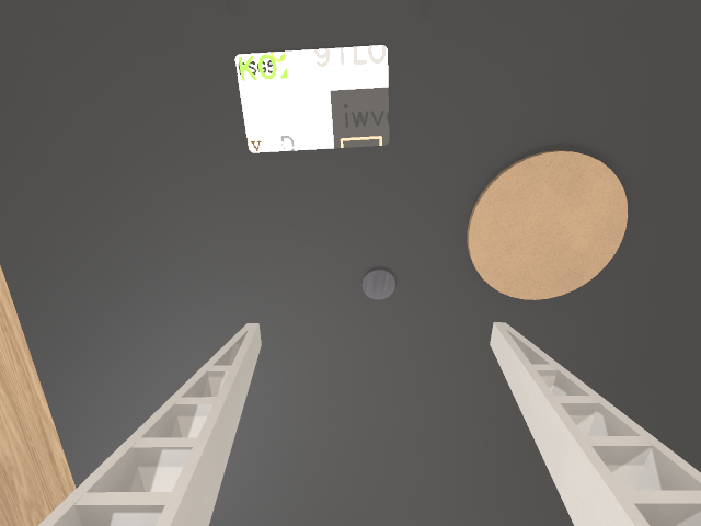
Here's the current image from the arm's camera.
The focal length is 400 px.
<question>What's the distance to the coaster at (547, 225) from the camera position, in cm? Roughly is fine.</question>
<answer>Estimated at 26 cm.</answer>
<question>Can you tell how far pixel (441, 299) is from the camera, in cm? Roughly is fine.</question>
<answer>Pixel (441, 299) sits about 29 cm away.</answer>
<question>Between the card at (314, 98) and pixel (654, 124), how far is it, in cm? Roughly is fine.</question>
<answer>That's roughly 20 cm.</answer>
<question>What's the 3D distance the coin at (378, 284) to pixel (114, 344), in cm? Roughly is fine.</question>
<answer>I get 20 cm.</answer>
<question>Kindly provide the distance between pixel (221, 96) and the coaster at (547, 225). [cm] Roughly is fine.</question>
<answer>Straight line: 22 cm.</answer>
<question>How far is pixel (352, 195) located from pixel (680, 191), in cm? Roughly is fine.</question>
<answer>~21 cm</answer>
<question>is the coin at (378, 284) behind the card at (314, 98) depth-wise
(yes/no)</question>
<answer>yes</answer>
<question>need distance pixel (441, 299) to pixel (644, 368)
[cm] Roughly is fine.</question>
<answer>17 cm</answer>
